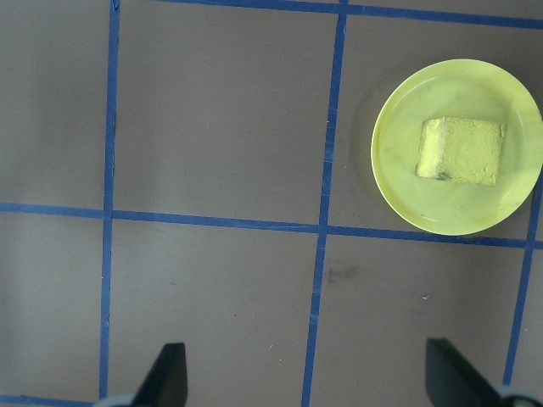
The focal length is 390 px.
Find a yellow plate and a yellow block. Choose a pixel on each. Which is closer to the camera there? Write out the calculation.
Yellow plate: pixel (400, 183), depth ≈ 43.3 cm
Yellow block: pixel (463, 151), depth ≈ 37.1 cm
Depths: 37.1 < 43.3
Closer to the camera: yellow block
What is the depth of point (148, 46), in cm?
42.0
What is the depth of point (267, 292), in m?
0.455
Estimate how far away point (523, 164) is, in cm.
42.5
